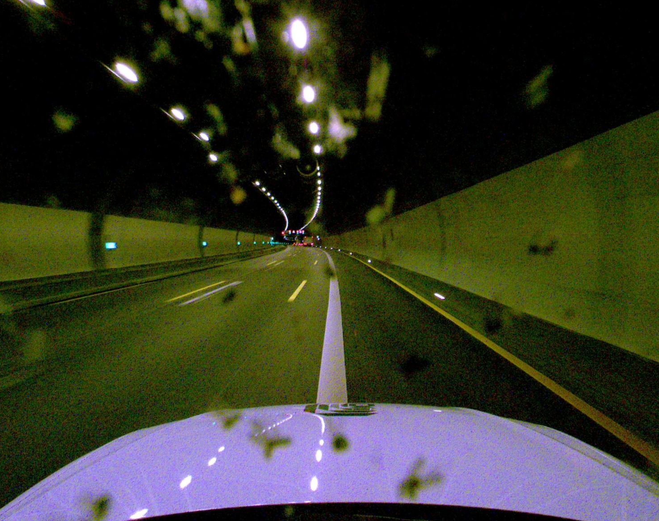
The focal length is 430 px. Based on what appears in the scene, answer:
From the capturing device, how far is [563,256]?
7.76 metres

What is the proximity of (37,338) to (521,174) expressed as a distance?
31.1 feet

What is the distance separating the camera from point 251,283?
16258 mm

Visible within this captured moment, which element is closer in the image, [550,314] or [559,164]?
[559,164]

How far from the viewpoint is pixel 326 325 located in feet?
25.7

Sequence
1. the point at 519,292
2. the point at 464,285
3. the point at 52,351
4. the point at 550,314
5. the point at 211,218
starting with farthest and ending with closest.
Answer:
the point at 211,218 > the point at 464,285 > the point at 519,292 > the point at 550,314 > the point at 52,351

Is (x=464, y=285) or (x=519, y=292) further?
(x=464, y=285)

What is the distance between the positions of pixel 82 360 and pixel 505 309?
7526 mm

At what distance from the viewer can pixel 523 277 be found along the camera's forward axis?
9.33 m

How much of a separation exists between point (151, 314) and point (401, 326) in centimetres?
547

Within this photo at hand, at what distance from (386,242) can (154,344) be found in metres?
26.5

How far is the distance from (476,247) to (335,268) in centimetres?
1176

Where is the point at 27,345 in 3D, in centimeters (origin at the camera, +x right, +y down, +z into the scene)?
(-469, 130, 690)

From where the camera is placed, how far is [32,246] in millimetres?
18463

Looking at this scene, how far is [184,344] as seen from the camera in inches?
259

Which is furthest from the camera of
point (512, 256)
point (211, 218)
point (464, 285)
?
point (211, 218)

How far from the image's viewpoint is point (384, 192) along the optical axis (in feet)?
83.5

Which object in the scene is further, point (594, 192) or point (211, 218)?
point (211, 218)

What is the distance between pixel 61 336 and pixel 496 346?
23.2 ft

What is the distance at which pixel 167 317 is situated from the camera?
361 inches

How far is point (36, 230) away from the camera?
18702 millimetres

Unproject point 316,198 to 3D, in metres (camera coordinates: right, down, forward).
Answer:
(-1.82, -8.81, 61.71)

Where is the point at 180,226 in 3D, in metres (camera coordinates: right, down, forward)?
(-12.46, -2.88, 36.60)
